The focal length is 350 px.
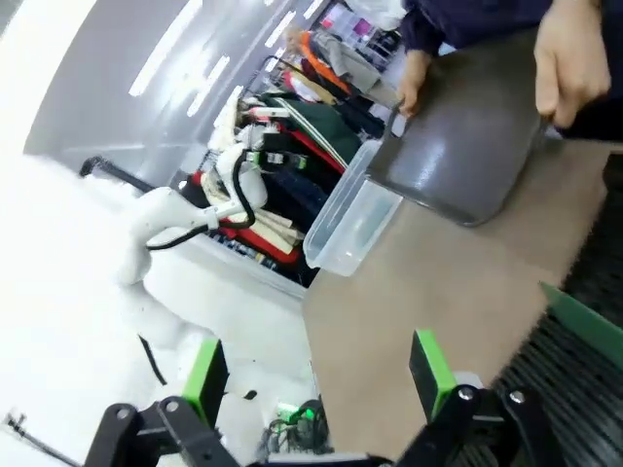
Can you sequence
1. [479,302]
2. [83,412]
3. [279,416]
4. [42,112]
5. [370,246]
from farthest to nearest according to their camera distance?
[83,412] → [42,112] → [279,416] → [370,246] → [479,302]

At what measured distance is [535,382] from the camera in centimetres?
26.0

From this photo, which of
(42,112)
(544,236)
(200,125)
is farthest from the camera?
(200,125)

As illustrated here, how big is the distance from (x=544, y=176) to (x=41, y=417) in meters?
3.007

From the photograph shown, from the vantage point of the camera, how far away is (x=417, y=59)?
60.1 centimetres

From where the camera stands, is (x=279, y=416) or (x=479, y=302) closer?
(x=479, y=302)

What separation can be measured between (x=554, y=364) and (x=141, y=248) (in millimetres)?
903

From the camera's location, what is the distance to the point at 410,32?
1.944 ft

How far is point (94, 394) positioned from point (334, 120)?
2.230 m

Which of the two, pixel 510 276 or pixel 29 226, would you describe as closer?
pixel 510 276

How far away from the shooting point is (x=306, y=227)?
82.46 inches

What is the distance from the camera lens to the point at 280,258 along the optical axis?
2.147m

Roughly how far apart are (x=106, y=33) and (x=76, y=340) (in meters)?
1.968

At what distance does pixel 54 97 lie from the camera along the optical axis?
160.6cm

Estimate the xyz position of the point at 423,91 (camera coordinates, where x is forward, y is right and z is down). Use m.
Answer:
(0.627, 0.220, -0.294)

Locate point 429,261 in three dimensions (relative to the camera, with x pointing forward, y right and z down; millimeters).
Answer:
(566, 196, 34)

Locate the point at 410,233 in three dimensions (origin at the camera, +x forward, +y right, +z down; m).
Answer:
(0.673, 0.192, -0.016)

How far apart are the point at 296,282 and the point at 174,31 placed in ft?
8.371

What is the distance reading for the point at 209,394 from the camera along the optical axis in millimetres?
108

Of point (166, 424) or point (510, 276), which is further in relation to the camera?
point (510, 276)

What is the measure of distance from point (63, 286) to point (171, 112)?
2.984m

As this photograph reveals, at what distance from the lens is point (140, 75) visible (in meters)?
2.638

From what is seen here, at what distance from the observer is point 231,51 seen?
468.9cm
